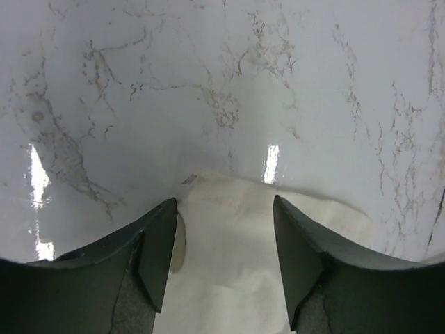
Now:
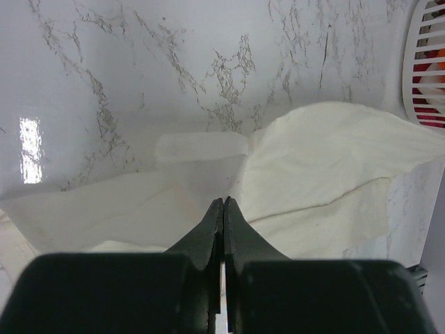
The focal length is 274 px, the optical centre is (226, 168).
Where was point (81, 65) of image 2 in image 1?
out of view
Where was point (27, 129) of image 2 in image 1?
out of view
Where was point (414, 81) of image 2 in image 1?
out of view
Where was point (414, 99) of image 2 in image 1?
out of view
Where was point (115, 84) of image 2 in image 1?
out of view
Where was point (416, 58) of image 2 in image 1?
out of view
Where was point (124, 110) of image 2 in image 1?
out of view
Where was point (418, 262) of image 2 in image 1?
out of view
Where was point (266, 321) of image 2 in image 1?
on the gripper
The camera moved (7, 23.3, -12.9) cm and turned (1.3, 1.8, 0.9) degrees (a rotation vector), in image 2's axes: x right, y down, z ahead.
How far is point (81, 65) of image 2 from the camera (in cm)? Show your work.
Match in image 1: out of view, so can't triangulate
Depth by eye: about 28.1 cm
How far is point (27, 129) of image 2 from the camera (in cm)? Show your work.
Match in image 1: out of view, so can't triangulate
Depth by eye: about 27.1 cm
